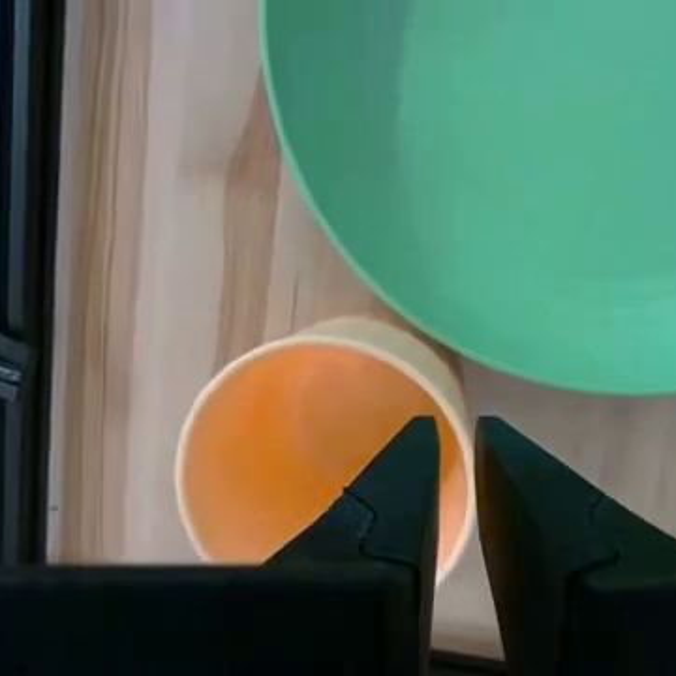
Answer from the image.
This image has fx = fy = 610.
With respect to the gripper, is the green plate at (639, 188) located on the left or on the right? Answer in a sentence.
The side of the gripper that the green plate at (639, 188) is on is the right.
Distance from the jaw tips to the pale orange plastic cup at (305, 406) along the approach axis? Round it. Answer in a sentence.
The along-axis distance from the fingertips to the pale orange plastic cup at (305, 406) works out to 11 centimeters.
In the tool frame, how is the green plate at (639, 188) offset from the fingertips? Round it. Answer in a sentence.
The hand-frame displacement from the fingertips to the green plate at (639, 188) is 8 centimeters right, 3 centimeters up and 14 centimeters forward.
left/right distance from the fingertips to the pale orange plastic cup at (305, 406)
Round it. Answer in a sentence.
Lining my fingers up with the pale orange plastic cup at (305, 406) takes a sideways move of 5 centimeters left.
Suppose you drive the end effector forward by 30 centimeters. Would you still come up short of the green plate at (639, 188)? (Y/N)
N
